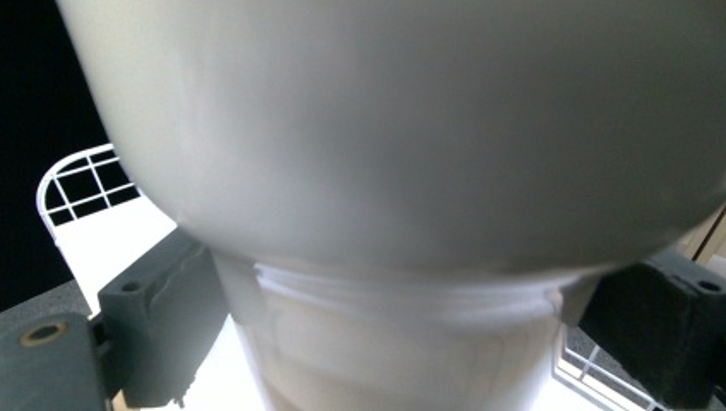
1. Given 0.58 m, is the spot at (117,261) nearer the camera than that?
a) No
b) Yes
b
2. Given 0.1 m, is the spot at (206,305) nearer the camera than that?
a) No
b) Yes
b
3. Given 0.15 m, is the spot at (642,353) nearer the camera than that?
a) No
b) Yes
b
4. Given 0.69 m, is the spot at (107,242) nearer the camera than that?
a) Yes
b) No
a
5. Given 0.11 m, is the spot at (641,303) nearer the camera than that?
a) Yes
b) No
a
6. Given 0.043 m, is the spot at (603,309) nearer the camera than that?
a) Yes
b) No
b
